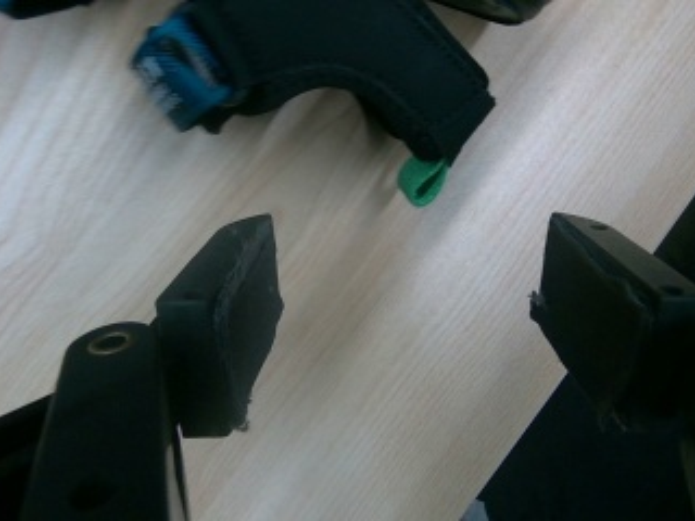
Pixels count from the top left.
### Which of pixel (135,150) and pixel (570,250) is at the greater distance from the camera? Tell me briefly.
Pixel (135,150) is farther.

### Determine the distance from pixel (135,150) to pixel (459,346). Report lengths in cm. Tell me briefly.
Roughly 13.5 centimeters.

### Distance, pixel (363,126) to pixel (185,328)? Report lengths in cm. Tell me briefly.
Close to 11.5 centimeters.

